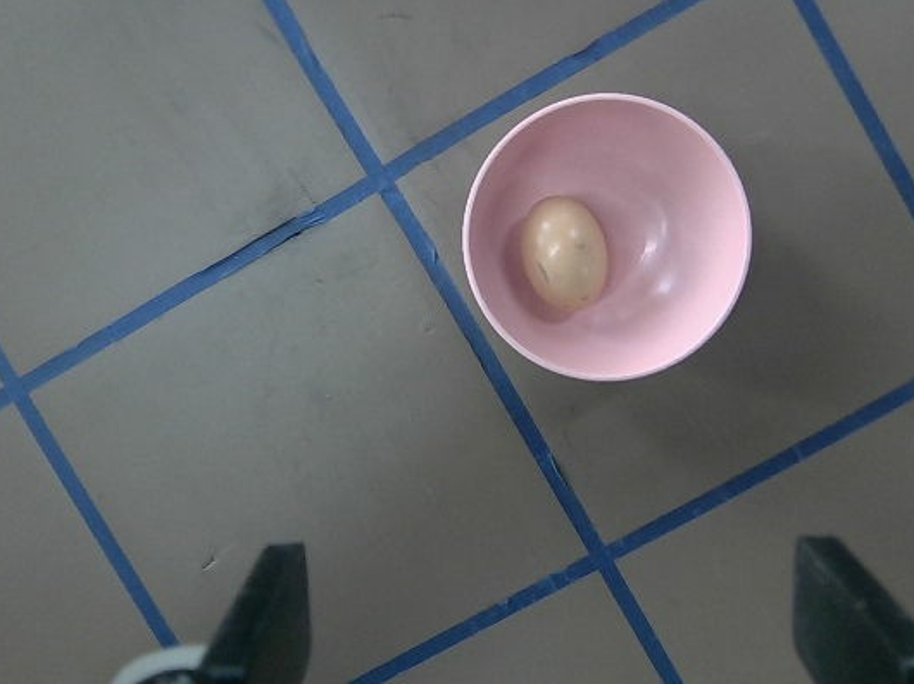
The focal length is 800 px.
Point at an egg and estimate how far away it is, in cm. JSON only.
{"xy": [564, 248], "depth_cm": 39.1}
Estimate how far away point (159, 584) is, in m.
0.451
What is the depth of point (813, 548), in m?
0.138
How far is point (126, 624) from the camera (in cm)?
45.3
